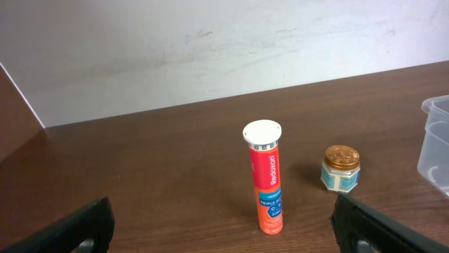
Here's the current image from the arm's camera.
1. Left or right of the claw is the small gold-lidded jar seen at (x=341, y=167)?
right
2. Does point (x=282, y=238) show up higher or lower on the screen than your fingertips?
lower
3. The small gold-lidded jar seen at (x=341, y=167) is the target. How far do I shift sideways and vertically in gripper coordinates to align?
14.0 cm to the right; 9.1 cm down
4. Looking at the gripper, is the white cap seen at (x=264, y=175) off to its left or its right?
right
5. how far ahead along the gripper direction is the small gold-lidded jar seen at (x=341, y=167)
15.2 cm
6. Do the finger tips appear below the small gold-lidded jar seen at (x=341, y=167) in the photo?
yes
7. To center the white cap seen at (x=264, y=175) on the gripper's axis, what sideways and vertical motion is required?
3.7 cm to the right; 6.0 cm down
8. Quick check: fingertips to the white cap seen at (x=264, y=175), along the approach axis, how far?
9.8 cm
